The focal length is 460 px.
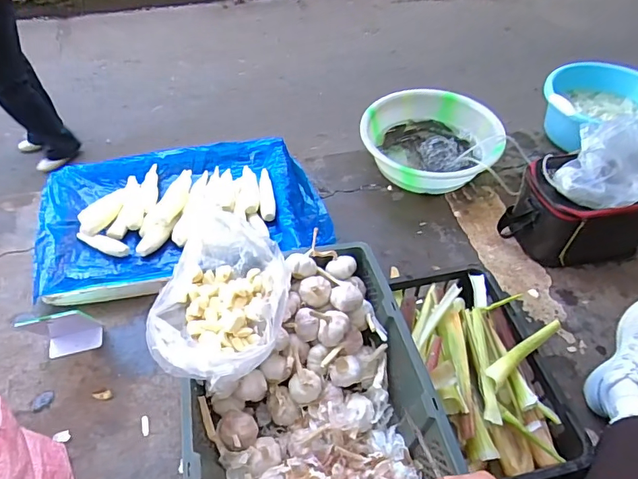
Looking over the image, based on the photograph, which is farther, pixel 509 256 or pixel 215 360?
pixel 509 256

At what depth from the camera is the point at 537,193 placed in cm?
108.0

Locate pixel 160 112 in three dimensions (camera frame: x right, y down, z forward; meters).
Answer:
(-0.918, -0.736, 2.653)

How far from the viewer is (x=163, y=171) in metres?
1.297

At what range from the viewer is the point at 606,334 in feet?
3.350

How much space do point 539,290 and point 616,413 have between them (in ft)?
1.157

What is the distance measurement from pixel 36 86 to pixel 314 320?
7.161 feet

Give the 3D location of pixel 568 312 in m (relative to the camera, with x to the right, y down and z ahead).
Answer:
(0.571, 0.165, 1.060)

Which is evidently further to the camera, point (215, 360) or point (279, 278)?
point (279, 278)

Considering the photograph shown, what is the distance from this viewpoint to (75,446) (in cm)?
86.0

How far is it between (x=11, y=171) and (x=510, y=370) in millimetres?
2552

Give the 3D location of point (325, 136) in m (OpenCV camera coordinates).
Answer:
(0.033, -0.567, 2.537)

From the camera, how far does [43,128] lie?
226.7cm

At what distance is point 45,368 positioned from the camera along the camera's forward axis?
0.970m

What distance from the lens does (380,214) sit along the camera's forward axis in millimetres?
1282

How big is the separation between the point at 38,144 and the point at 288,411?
8.054 feet

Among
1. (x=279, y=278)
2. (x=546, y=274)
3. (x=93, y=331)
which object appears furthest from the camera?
(x=546, y=274)

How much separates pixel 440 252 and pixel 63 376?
0.910 meters

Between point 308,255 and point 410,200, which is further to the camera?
point 410,200

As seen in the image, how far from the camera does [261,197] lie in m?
1.222

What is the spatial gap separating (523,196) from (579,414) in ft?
1.658

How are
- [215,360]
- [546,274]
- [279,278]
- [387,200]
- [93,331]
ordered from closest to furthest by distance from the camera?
[215,360]
[279,278]
[93,331]
[546,274]
[387,200]

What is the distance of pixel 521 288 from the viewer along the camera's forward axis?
1.091m
